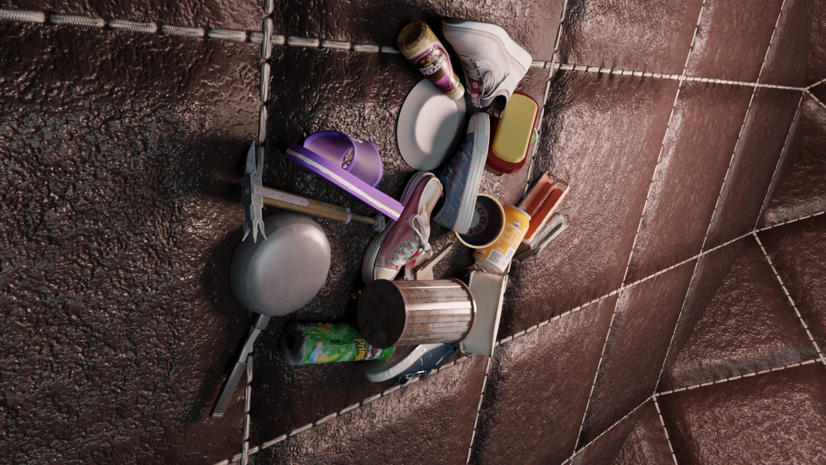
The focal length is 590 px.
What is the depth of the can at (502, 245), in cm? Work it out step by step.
Edge pixels: (518, 208), (485, 268)
Physical size parallel to the image plane ≈ 15.3 cm
Apparent size = √((518 - 485)² + (268 - 208)²) = 68 px
Depth = focal length · physical size / apparent size = 590 · 15.3 / 68 = 132.8 cm
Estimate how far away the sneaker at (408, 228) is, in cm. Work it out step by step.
Edge pixels: (433, 173), (365, 284)
Physical size parallel to the image plane ≈ 23.8 cm
Apparent size = √((433 - 365)² + (284 - 173)²) = 130 px
Depth = focal length · physical size / apparent size = 590 · 23.8 / 130 = 108.0 cm
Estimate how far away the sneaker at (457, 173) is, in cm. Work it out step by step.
Edge pixels: (477, 112), (451, 230)
Physical size parallel to the image plane ≈ 23.3 cm
Apparent size = √((477 - 451)² + (230 - 112)²) = 121 px
Depth = focal length · physical size / apparent size = 590 · 23.3 / 121 = 113.6 cm
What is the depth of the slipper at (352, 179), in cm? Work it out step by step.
Edge pixels: (289, 145), (402, 211)
Physical size parallel to the image plane ≈ 20.6 cm
Apparent size = √((402 - 289)² + (211 - 145)²) = 131 px
Depth = focal length · physical size / apparent size = 590 · 20.6 / 131 = 92.8 cm
